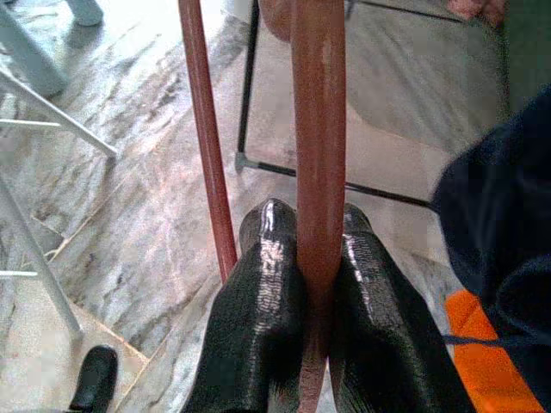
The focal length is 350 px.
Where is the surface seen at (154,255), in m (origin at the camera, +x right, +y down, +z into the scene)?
(-0.260, 0.110, 0.761)

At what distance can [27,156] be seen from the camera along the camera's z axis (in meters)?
0.824

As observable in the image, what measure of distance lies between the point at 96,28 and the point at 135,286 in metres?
0.728

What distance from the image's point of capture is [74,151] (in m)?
0.837

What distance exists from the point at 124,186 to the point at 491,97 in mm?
987

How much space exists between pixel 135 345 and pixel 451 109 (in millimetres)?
955

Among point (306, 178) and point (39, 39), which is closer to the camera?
point (306, 178)

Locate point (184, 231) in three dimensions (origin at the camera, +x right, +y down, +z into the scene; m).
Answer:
(-0.201, 0.062, 0.785)

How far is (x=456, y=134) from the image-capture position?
0.913 metres

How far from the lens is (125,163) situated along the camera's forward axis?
835mm

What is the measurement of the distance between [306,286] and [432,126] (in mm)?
973

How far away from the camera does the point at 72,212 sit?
785 mm

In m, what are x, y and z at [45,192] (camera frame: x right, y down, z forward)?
(-0.522, -0.028, 0.796)

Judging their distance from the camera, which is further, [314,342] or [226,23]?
[226,23]

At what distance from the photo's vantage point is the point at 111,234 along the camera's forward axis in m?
0.772

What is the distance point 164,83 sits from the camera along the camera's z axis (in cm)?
92.1

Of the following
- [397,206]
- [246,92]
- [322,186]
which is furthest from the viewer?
[397,206]

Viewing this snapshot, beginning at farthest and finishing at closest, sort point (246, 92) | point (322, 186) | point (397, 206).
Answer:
point (397, 206), point (246, 92), point (322, 186)

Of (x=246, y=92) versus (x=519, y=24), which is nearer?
(x=246, y=92)

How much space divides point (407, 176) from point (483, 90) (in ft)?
1.190

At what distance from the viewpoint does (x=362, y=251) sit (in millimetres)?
67

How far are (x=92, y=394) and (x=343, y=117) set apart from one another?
0.749 meters

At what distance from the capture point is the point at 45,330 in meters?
0.692
